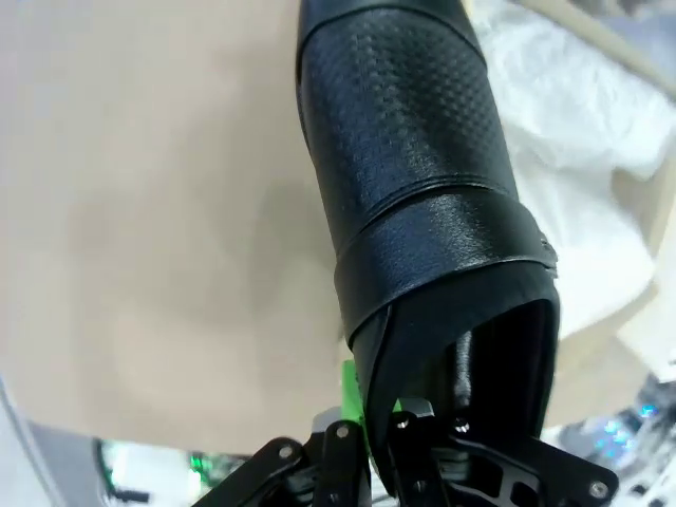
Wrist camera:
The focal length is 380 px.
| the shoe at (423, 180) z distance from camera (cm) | 10.0 |
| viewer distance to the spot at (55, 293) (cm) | 33.6 |
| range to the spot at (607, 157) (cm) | 30.5 |
